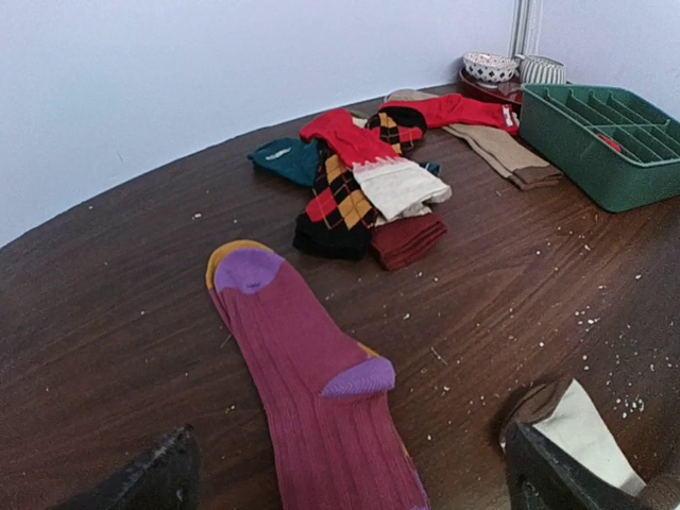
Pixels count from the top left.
Query: Depth to the spot at [445, 148], please.
A: 47.1 centimeters
B: 26.1 centimeters
C: 84.8 centimeters
D: 14.5 centimeters
Result: A
Query: From where the camera stands, is the spot at [628, 77] or the spot at [118, 142] closer?
A: the spot at [118, 142]
B: the spot at [628, 77]
Result: A
Query: Of the two, the spot at [129, 337] and the spot at [581, 223], which one is farther back?
A: the spot at [129, 337]
B: the spot at [581, 223]
Result: B
Query: Depth of the spot at [277, 217] from the viewer?
A: 17.7 centimeters
B: 38.3 centimeters
Result: B
Query: Calculate the distance from the spot at [277, 217] to the spot at [551, 240].
A: 62.6 centimeters
B: 29.8 centimeters
C: 131.6 centimeters
Result: B
Query: How far does the spot at [551, 240] lie from the point of view of this shot?
A: 65.8 centimeters
B: 33.8 centimeters
Result: B
